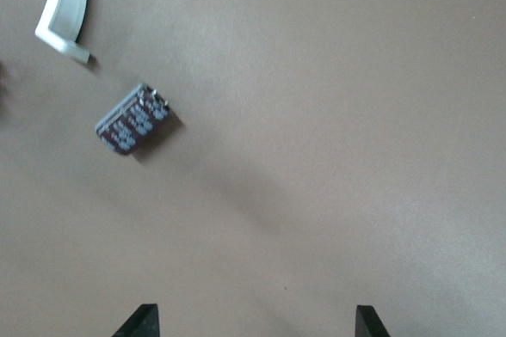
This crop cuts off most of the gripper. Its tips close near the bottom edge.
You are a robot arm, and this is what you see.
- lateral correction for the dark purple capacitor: Left.
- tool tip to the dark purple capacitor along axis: 68 mm.
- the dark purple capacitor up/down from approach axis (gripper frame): 108 mm up.
